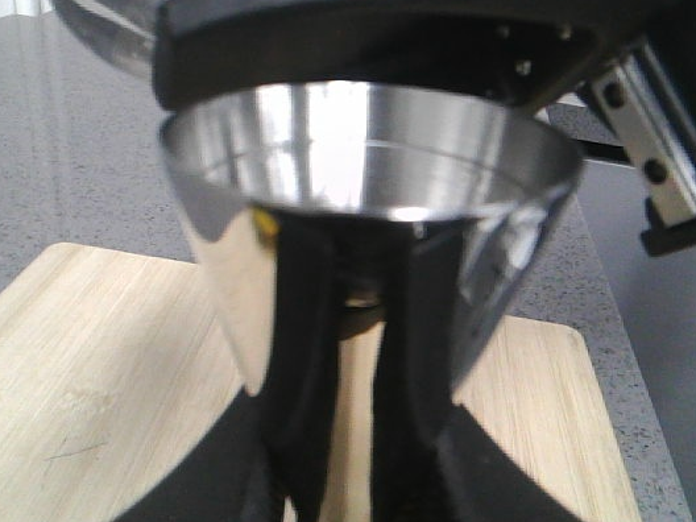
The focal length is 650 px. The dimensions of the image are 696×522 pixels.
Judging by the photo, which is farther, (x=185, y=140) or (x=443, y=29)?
(x=443, y=29)

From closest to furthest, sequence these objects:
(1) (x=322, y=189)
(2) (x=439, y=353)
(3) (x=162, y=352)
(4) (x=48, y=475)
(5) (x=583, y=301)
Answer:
(2) (x=439, y=353), (1) (x=322, y=189), (4) (x=48, y=475), (3) (x=162, y=352), (5) (x=583, y=301)

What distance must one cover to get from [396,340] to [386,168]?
50 millimetres

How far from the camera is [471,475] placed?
2.94 inches

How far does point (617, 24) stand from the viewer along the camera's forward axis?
4.02 inches

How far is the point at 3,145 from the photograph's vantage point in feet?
1.555

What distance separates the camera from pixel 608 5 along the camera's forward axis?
0.097m

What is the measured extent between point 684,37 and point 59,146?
0.467 m

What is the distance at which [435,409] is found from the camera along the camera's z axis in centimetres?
7.6

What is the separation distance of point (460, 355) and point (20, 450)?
218 millimetres

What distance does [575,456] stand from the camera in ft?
0.871

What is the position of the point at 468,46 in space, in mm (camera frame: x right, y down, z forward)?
(22, -40, 118)

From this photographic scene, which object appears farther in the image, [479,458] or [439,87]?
[439,87]

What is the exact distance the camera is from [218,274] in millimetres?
71

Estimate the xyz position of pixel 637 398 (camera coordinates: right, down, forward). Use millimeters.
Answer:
(142, 67, 327)

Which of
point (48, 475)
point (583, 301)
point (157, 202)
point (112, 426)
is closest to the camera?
point (48, 475)

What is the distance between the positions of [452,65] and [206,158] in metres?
0.052

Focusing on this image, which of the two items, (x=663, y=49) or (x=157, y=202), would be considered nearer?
(x=663, y=49)

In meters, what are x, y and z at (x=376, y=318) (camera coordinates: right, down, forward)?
(0.003, 0.005, 0.063)

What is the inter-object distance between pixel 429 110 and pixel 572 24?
2.5cm

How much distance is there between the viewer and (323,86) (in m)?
0.102

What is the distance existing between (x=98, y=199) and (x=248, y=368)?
0.384 meters

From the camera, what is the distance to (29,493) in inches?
8.84
